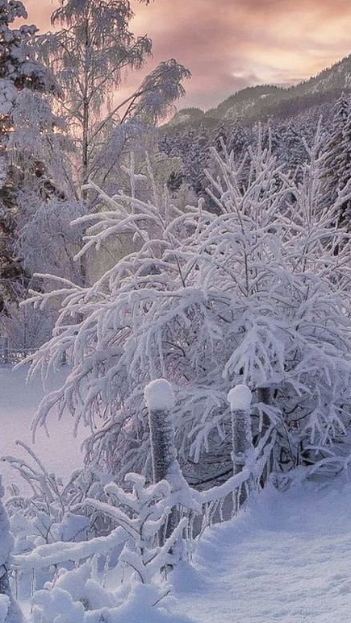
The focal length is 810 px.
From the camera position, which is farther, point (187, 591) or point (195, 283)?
point (195, 283)

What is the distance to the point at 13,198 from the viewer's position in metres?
21.3

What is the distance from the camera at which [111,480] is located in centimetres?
629

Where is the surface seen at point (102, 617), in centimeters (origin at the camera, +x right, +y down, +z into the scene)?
(-28, 118, 313)

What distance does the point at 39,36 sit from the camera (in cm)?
1986

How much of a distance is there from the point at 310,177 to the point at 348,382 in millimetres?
2120

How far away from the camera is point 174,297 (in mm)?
6740

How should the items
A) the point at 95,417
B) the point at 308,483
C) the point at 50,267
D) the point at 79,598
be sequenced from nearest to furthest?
1. the point at 79,598
2. the point at 308,483
3. the point at 95,417
4. the point at 50,267

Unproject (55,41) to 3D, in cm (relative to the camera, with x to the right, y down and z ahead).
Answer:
(-294, -660, 1978)

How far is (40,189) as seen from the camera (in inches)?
836

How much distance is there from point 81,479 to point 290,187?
10.7 feet

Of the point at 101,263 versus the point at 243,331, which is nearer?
the point at 243,331

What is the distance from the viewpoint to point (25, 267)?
2048 centimetres

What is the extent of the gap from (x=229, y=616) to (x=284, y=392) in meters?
3.34

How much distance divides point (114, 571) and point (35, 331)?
636 inches

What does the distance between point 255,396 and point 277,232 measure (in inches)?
66.4

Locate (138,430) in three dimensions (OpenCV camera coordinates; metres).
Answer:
(-0.32, 1.01, 6.90)

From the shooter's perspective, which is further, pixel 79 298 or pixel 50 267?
pixel 50 267

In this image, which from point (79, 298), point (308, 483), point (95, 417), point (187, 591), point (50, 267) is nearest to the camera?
point (187, 591)

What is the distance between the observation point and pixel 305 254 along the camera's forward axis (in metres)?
7.30

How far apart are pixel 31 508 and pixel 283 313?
2.75m

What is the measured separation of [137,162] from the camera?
20.3 metres

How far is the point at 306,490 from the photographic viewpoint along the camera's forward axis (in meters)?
6.42
